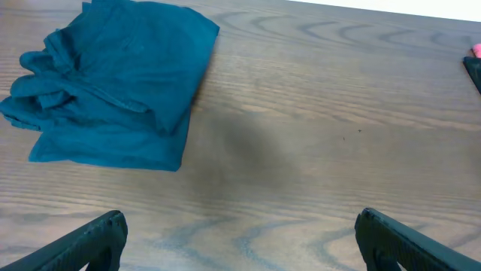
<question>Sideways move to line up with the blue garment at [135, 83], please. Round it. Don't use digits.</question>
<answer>left seventeen centimetres</answer>
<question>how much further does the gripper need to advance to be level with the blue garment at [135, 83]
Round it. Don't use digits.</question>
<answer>thirty-two centimetres</answer>
